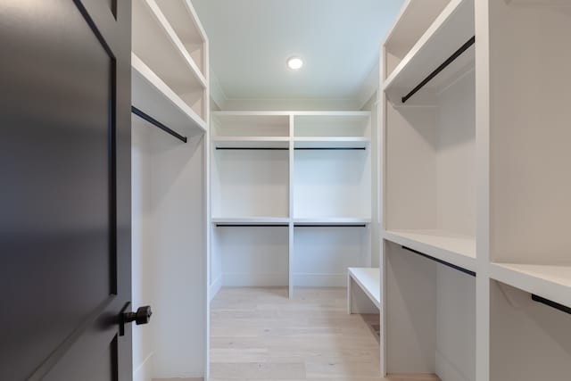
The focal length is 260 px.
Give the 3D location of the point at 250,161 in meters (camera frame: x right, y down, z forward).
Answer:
(-0.42, -0.35, 3.12)

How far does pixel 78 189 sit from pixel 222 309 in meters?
2.30

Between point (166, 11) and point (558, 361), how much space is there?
199 centimetres

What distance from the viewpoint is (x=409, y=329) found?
5.02 feet

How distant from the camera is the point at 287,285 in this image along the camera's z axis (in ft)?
10.1

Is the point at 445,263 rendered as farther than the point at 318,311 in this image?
No

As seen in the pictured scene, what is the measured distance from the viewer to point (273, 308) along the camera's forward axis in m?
2.47

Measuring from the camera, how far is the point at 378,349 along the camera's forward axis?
1806mm

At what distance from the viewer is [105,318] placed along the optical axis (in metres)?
0.55

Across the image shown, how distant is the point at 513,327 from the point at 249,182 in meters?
2.69

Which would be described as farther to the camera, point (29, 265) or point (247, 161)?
point (247, 161)

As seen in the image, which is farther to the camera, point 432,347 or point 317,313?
point 317,313

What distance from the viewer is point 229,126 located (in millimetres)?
3074

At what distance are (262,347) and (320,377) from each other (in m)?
0.47

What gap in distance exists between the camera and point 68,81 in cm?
43

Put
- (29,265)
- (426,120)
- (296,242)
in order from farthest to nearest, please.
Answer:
(296,242) → (426,120) → (29,265)

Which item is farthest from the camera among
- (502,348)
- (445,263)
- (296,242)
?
(296,242)

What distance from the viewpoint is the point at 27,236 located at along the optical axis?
0.33m

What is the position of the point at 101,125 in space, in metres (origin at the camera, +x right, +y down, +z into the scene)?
(-0.39, -0.14, 0.54)

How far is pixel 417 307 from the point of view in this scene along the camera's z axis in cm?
153

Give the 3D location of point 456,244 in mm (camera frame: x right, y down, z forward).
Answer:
(694, 218, 1054)

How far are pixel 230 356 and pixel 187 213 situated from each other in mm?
1014

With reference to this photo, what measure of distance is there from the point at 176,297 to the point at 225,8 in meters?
1.84
